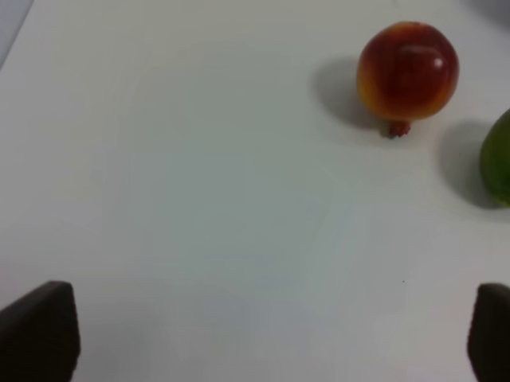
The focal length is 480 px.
Query: On which side, left or right, of the fingers is the green fruit?
(1) left
(2) right
Result: 2
Query: Camera distance of the green fruit?
(1) 193 mm
(2) 104 mm
(3) 361 mm
Result: 3
